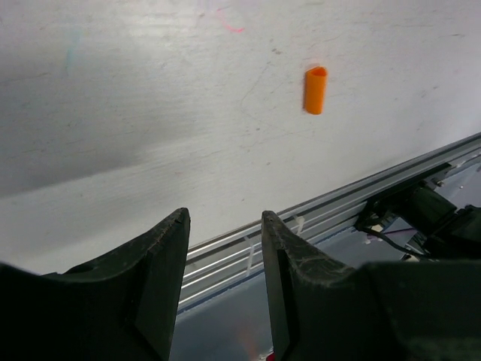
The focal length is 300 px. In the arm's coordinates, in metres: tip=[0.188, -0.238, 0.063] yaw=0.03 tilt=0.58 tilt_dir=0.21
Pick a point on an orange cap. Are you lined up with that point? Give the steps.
Orange cap: at (316, 77)
Spot straight below the gripper: (179, 158)
Gap right in the image: about 0.094 m
Gap up in the image: about 0.033 m
Image right, in the arm's axes = (cos(yaw), sin(yaw)) = (cos(0.03), sin(0.03)) = (1.000, 0.030)
Image up, in the arm's axes = (-sin(yaw), cos(yaw)) = (-0.030, 1.000)
Move = gap right * image right + gap up * image up = 0.094 * (1.000, 0.030) + 0.033 * (-0.030, 1.000) = (0.093, 0.036) m
New position = tip + move = (0.188, -0.238) + (0.093, 0.036) = (0.281, -0.202) m
Length of the move = sqrt(0.093^2 + 0.036^2) = 0.100 m
Lined up (within 0.02 m)? 0.100 >= 0.02, so no
